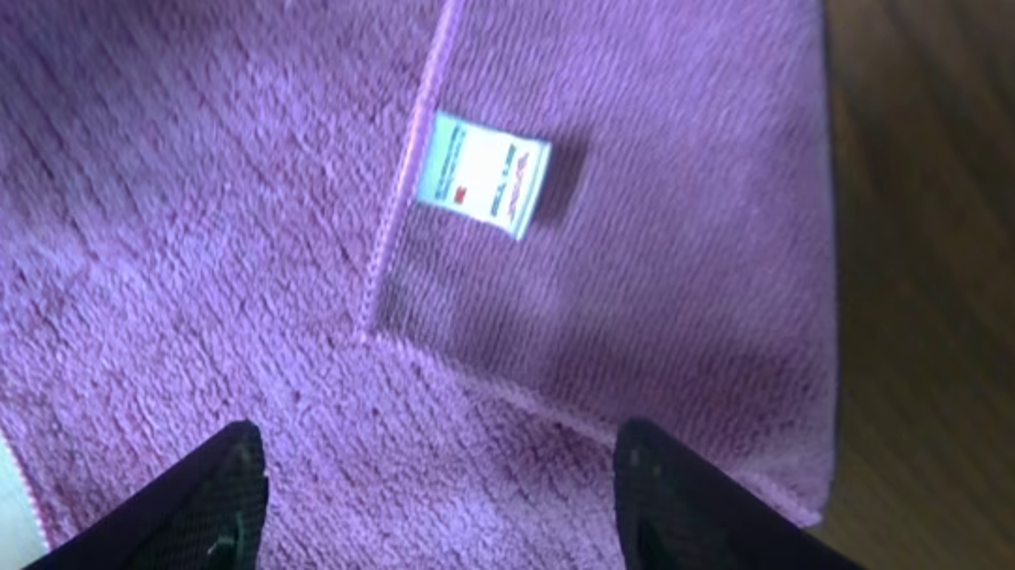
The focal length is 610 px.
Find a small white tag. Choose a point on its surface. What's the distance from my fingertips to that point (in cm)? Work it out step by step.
Where the fingertips would meet: pixel (430, 468), depth ≈ 9.5 cm
Small white tag: pixel (490, 175), depth ≈ 14.9 cm
Ahead = object depth - fingertip depth = 14.9 - 9.5 = 5.4 cm
Right of the fingertips ≈ 1.5 cm
Down from the fingertips ≈ -5.2 cm
Distance = sqrt(ahead^2 + right^2 + down^2) = sqrt(5.4^2 + 1.5^2 + (-5.2)^2) = 7.6 cm
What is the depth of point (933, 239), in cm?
14.5
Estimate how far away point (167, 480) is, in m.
0.072
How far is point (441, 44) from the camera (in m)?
0.144
